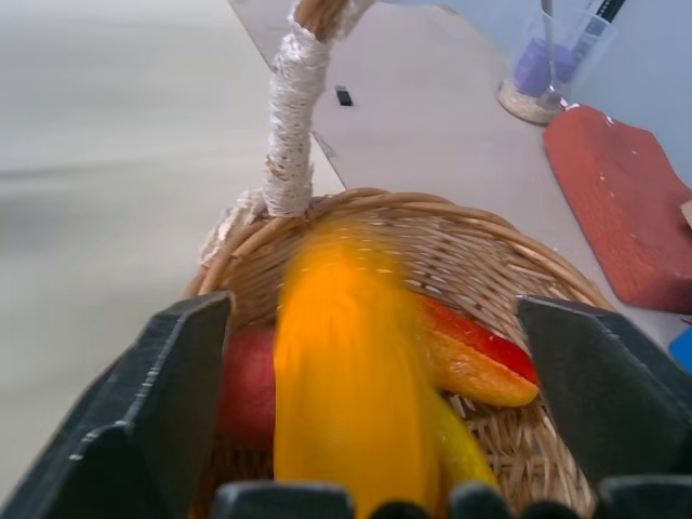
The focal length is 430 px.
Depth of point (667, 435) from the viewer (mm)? 61
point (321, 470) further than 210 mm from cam no
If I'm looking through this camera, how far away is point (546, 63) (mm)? 493
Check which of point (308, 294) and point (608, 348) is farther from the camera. point (308, 294)
